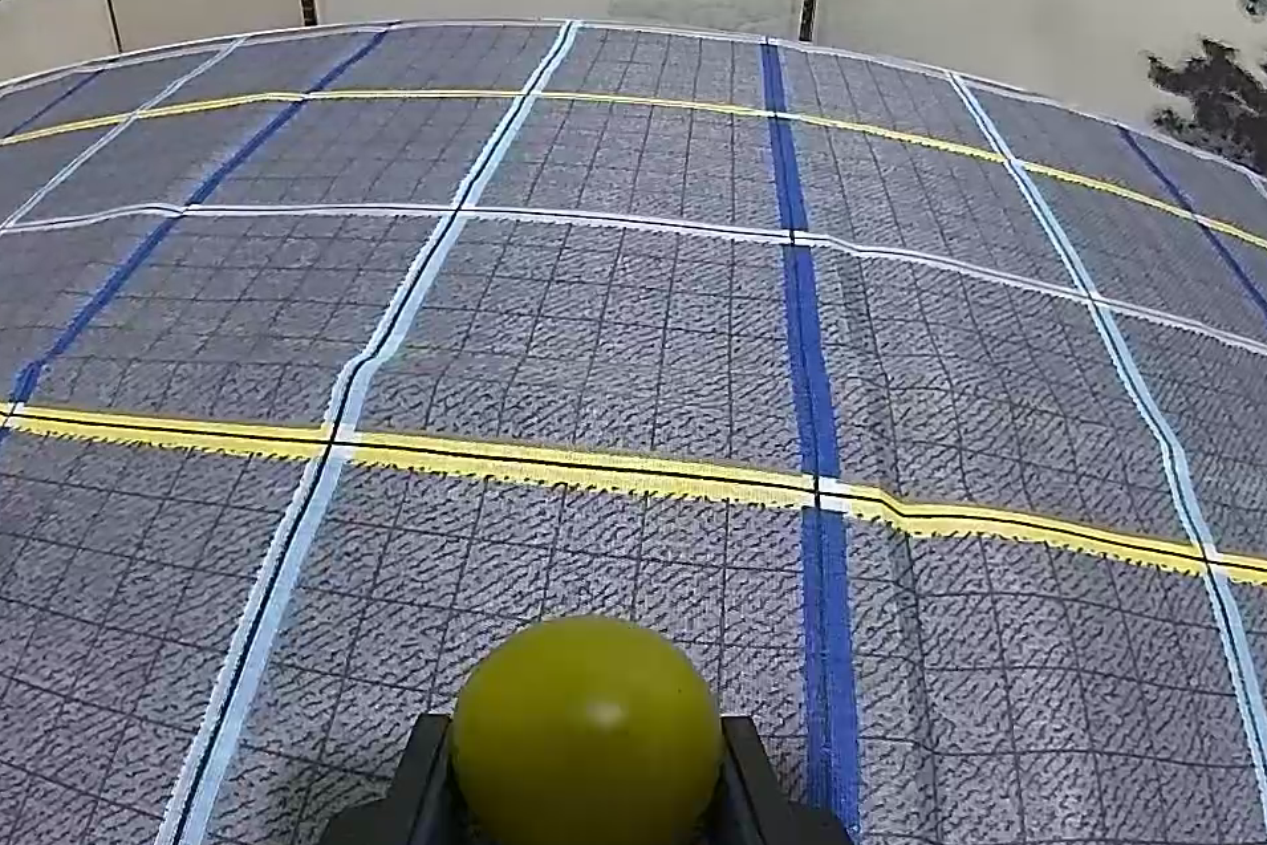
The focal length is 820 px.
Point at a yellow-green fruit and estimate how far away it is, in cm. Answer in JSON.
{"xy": [583, 723], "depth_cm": 9.5}
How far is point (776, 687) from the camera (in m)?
0.14
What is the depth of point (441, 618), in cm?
14.4
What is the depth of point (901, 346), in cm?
19.5
